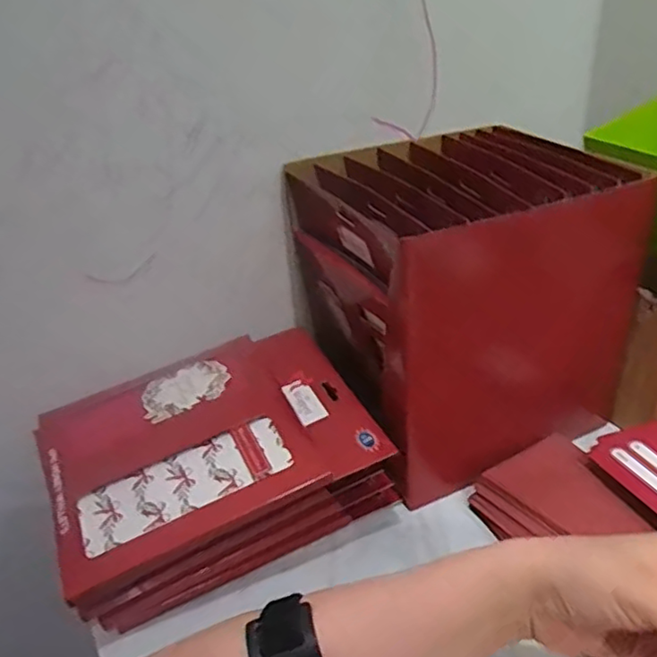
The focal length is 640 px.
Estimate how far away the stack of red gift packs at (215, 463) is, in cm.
52.2
